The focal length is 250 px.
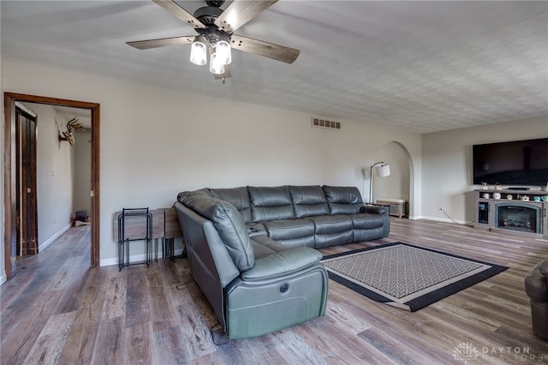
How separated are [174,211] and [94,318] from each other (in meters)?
1.63

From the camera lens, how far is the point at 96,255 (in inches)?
127

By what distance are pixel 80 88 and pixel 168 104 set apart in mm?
1045

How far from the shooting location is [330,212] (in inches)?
183

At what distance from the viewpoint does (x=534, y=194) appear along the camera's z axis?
506 cm

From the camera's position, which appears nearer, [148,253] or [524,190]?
[148,253]

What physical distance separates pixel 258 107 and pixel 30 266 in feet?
13.0

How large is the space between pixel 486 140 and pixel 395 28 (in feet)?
18.1

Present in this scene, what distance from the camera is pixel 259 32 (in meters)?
2.27

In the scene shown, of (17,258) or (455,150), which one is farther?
(455,150)

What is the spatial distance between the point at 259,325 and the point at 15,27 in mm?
3234

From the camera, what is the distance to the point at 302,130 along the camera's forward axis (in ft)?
16.8

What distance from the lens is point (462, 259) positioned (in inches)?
138

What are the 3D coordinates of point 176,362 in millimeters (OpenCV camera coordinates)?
(-606, 1124, 1554)

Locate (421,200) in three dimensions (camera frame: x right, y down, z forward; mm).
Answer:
(4224, 502, 7125)

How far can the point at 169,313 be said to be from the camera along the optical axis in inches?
83.7

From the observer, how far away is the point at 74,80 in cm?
313

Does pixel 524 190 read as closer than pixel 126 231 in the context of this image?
No

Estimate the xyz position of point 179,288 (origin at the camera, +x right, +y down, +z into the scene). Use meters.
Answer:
(-0.99, 1.11, 2.61)

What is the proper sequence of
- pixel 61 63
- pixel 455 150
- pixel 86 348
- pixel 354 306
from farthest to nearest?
pixel 455 150, pixel 61 63, pixel 354 306, pixel 86 348

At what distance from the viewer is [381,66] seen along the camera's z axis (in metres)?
2.93

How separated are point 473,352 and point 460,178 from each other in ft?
19.7

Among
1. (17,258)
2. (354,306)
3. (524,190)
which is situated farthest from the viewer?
(524,190)
